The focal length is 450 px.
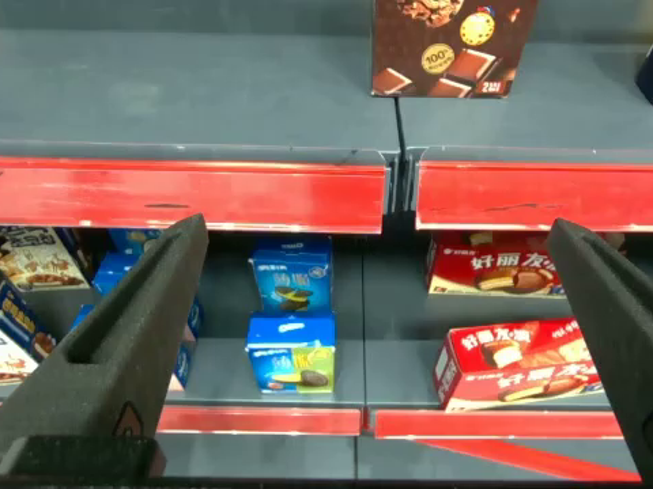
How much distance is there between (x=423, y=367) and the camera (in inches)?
24.15

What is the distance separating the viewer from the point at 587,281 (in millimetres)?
101

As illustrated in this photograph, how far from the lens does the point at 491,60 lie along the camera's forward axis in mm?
268

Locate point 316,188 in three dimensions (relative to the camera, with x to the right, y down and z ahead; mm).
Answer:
(-6, -33, 263)

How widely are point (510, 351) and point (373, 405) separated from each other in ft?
0.634

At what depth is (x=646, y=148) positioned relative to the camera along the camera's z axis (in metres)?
0.250

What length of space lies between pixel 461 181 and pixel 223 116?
0.153m

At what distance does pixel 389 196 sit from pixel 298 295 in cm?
36.6

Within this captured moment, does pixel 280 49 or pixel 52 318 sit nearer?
pixel 280 49

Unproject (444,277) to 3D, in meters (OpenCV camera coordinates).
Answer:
(0.177, 0.050, 0.663)

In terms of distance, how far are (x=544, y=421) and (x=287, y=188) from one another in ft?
1.682

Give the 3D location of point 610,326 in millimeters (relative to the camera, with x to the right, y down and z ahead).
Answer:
(60, 18, 92)

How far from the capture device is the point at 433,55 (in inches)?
10.55

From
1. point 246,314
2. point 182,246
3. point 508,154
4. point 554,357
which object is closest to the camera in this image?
point 182,246

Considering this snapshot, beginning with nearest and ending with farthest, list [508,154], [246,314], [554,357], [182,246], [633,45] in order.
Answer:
1. [182,246]
2. [508,154]
3. [633,45]
4. [554,357]
5. [246,314]

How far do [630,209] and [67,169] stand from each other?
334 mm

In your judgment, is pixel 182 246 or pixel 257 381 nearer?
pixel 182 246

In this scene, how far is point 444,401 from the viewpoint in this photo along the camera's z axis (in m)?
0.565

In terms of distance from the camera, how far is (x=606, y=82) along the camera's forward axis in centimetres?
29.8

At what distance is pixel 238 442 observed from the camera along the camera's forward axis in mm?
725

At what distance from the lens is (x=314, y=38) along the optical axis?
0.346 metres

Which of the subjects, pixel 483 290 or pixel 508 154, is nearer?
pixel 508 154

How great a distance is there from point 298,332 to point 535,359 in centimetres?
27.2
